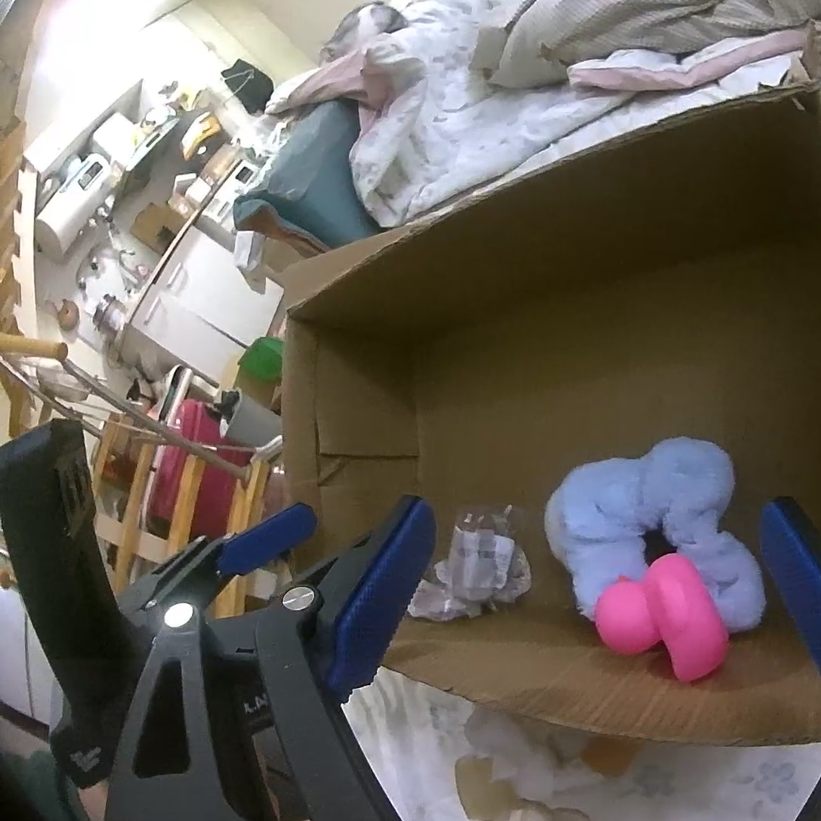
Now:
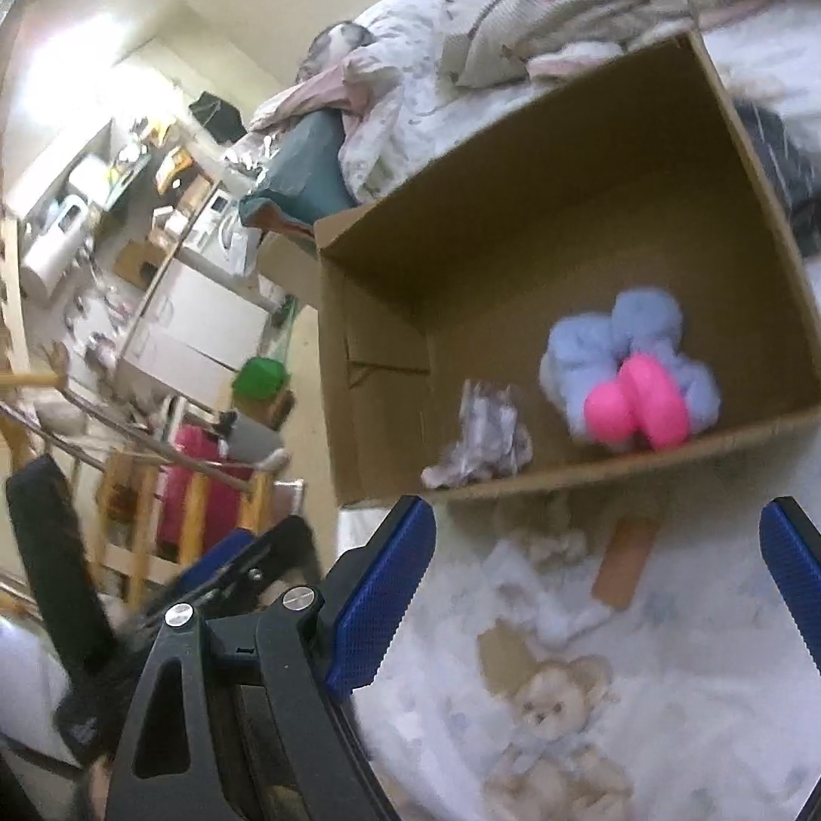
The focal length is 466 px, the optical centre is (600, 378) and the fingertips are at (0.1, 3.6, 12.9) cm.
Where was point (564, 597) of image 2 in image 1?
[552, 749]
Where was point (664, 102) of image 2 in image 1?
[759, 172]
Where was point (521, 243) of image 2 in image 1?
[539, 322]
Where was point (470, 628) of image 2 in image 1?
[448, 748]
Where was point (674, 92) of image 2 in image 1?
[777, 162]
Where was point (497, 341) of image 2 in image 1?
[498, 444]
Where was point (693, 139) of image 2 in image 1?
[783, 225]
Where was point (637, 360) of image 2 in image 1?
[670, 565]
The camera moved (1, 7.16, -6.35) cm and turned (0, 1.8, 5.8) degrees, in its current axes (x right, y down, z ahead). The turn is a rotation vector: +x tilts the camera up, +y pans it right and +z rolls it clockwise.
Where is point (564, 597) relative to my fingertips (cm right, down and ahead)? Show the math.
Same point in image 1: (552, 749)
Lens distortion: too large to triangulate
Depth by eye ≈ 25.5 cm
Right of the camera ≈ -2.2 cm
Down from the camera ≈ 13.0 cm
Offset = (right, down, depth) - fingertips = (-2.2, 13.0, 25.5) - (0.1, 3.6, 12.9) = (-2.3, 9.4, 12.6) cm
If I closed now, would that point be between the fingertips? no
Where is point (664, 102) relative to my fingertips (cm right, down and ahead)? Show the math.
Same point in image 1: (759, 172)
Lens distortion: too large to triangulate
Depth by eye ≈ 22.0 cm
Right of the camera ≈ 3.5 cm
Down from the camera ≈ -15.1 cm
Offset = (right, down, depth) - fingertips = (3.5, -15.1, 22.0) - (0.1, 3.6, 12.9) = (3.4, -18.7, 9.1) cm
If I closed now, would that point be between the fingertips? no
